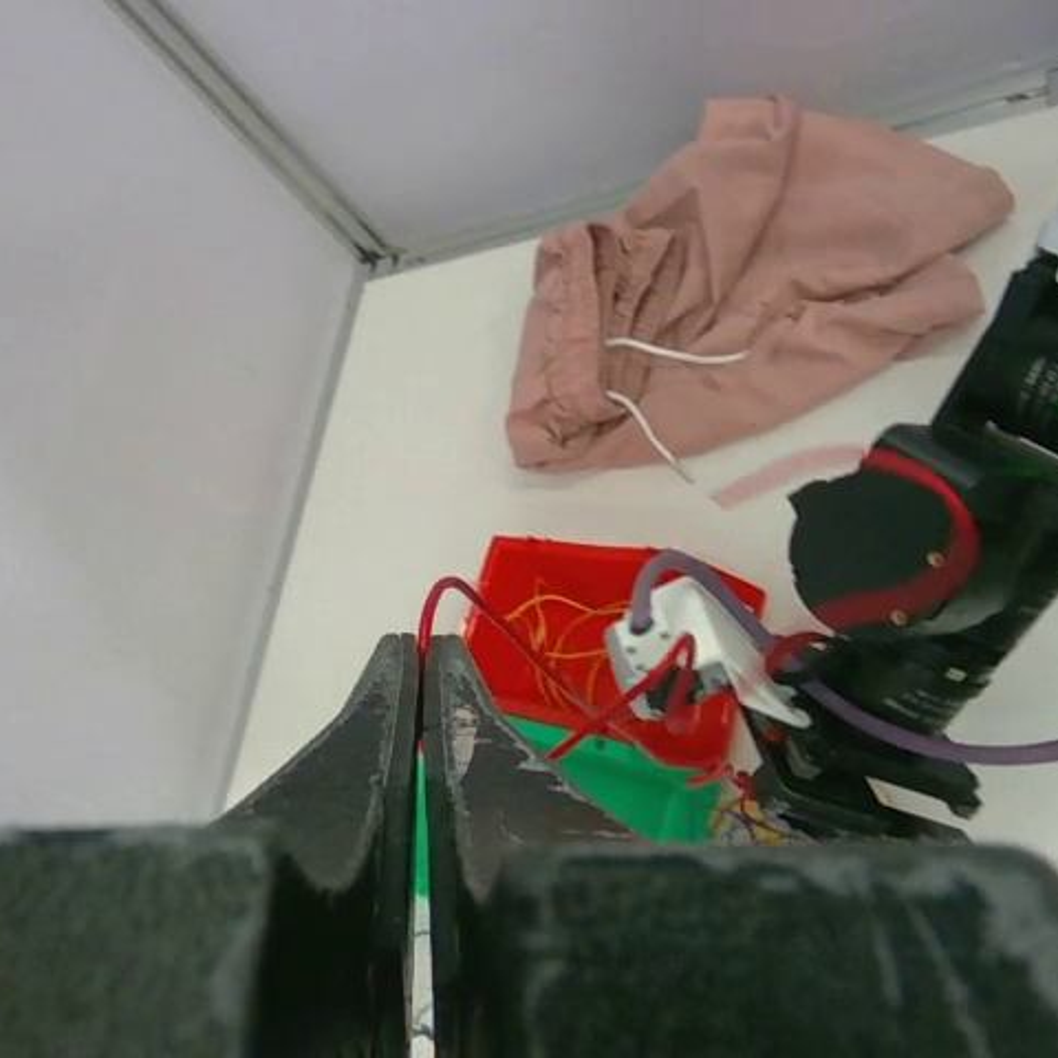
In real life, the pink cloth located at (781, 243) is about thirty-four centimetres long.
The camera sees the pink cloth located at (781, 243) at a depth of seventy centimetres.
